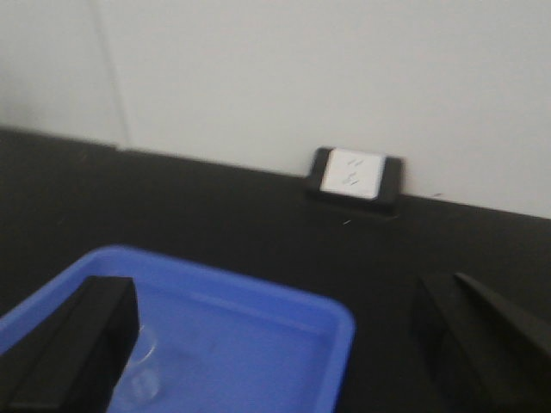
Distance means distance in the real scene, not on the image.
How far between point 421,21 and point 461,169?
0.775ft

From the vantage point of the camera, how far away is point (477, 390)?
0.256 feet

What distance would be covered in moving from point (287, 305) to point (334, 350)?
8.1cm

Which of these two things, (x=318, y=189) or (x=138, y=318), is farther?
(x=318, y=189)

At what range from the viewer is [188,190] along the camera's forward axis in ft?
2.43

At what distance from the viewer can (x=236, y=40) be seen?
72.8cm

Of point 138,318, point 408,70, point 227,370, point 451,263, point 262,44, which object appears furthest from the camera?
point 262,44

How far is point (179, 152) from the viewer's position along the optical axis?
2.903 feet

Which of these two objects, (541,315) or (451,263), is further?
(451,263)

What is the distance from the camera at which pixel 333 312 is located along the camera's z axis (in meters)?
0.44

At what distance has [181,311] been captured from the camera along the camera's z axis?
1.564ft

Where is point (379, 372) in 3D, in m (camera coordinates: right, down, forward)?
(0.100, 0.172, 0.411)

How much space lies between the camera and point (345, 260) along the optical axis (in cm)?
56.4

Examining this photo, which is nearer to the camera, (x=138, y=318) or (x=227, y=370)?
(x=138, y=318)

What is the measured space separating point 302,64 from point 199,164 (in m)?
0.29

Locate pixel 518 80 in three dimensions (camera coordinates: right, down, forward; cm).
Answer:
(34.2, -15.9, 60.1)

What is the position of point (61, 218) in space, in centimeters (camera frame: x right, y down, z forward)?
(-33.2, 3.8, 66.4)

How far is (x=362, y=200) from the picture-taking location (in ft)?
2.21

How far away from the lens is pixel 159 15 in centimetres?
76.0

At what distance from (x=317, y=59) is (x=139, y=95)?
37.7 cm

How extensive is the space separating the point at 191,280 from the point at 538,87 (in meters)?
0.54

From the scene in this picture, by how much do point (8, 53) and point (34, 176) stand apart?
332 mm

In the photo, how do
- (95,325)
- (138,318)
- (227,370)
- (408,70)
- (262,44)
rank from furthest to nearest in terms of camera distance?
(262,44), (408,70), (227,370), (138,318), (95,325)
